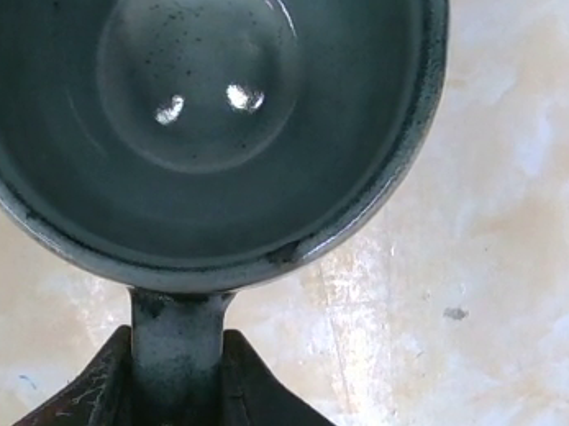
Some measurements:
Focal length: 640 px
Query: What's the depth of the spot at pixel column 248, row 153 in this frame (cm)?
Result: about 14 centimeters
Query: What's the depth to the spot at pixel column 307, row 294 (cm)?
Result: about 20 centimeters
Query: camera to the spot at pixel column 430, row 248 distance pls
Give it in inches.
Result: about 8 inches
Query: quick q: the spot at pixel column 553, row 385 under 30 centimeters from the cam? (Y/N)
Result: Y
